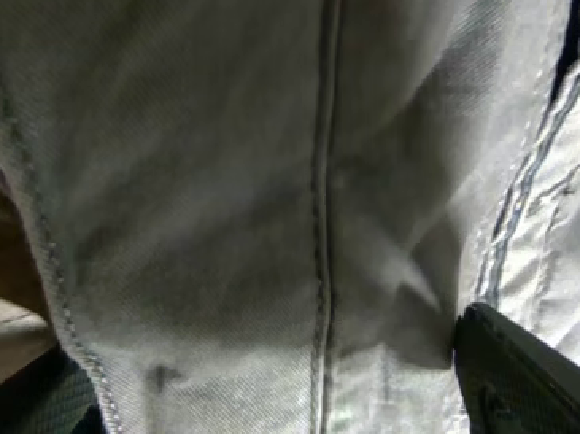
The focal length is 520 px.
> how far to the grey fabric seen at <309, 100> from the fingertips
[centimeters]
4 cm.
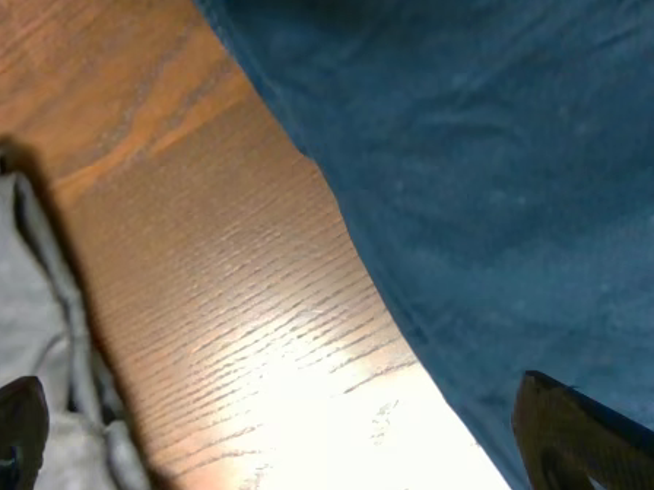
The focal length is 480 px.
> how far to the navy shorts seen at <514, 153> from the fingertips
[centimeters]
19 cm.
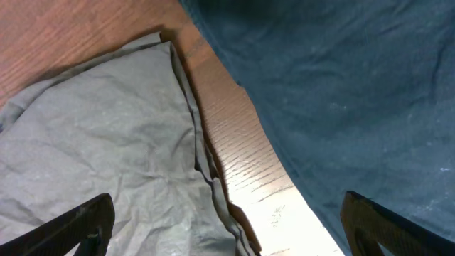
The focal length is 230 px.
> how far to the grey hem seen at <93, 142> from the fingertips
[centimeters]
23 cm.
